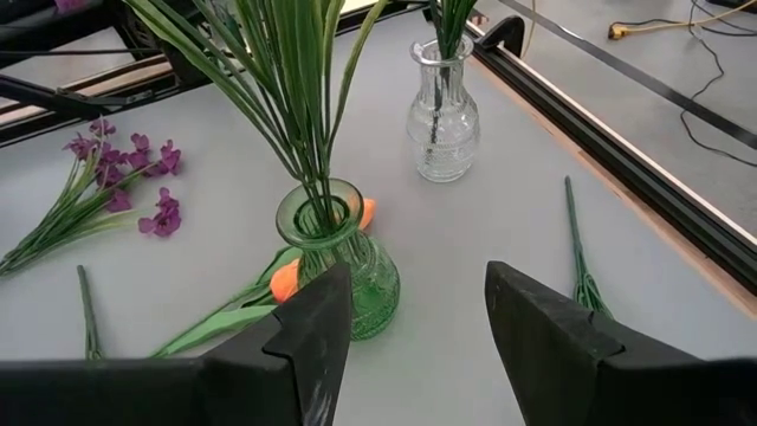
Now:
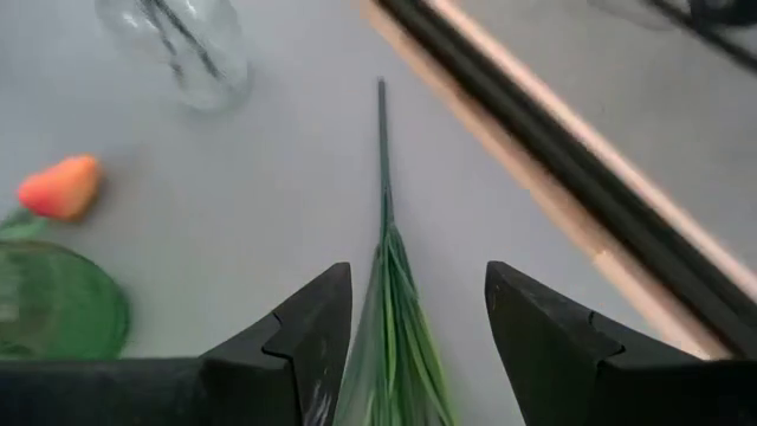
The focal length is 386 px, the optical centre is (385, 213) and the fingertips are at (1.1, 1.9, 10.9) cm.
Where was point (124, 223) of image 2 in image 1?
[388, 243]
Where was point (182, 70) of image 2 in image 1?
[432, 153]
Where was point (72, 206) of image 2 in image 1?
[362, 226]
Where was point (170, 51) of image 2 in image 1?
[434, 140]
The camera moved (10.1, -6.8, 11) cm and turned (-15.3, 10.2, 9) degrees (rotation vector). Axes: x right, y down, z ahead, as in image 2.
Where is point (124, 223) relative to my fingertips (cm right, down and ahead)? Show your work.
In image 1: (388, 243)
Lens distortion: small
Without the rotation = (388, 243) rotated by (15.3, -10.2, -9) degrees = (315, 144)
Disparity in x = 315 - 124 = 191 px
Pixels from centre = 315 - 385 = -70 px
Depth = (focal length * move right - pixels from centre * move ahead) / disparity = (386 * 10.1 - (-70) * 11) / 191 = (3898.6 - (-770)) / 191 = 4668.6 / 191 = 24.4 cm
Right of the camera ≈ -16.7 cm
Down from the camera ≈ 0.6 cm
Offset = (right, down, depth) - fingertips = (-16.7, 0.6, 24.4) - (1.1, 1.9, 10.9) = (-17.8, -1.3, 13.5) cm
Between the fingers? no
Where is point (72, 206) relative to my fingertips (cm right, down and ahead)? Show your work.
In image 1: (362, 226)
Lens distortion: small
Without the rotation = (362, 226) rotated by (15.3, -10.2, -9) degrees = (284, 130)
Disparity in x = 284 - 72 = 212 px
Pixels from centre = 284 - 385 = -101 px
Depth = (focal length * move right - pixels from centre * move ahead) / disparity = (386 * 10.1 - (-101) * 11) / 212 = (3898.6 - (-1111)) / 212 = 5009.6 / 212 = 23.6 cm
Right of the camera ≈ -19.4 cm
Down from the camera ≈ -0.4 cm
Offset = (right, down, depth) - fingertips = (-19.4, -0.4, 23.6) - (1.1, 1.9, 10.9) = (-20.5, -2.3, 12.7) cm
Between the fingers? no
